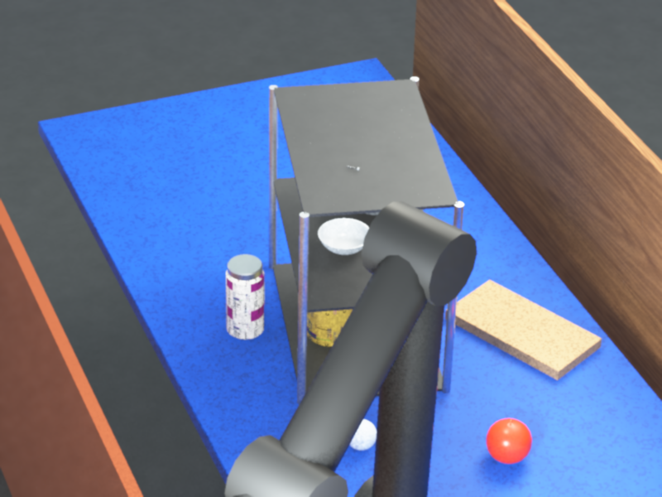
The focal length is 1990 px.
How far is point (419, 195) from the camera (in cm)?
318.0
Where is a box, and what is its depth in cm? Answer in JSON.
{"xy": [525, 330], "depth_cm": 349.1}
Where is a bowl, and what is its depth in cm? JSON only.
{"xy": [342, 235], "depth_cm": 340.2}
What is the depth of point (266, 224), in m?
3.775
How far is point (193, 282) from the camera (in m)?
3.620
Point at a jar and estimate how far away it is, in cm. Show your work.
Location: (245, 296)
Edges: (244, 254), (244, 339)
Size in the image = 339 - 254 = 85 px
Real size ≈ 15.1 cm
Depth = focal length × real size / size in the image = 1990 × 15.1 / 85 = 353.5 cm
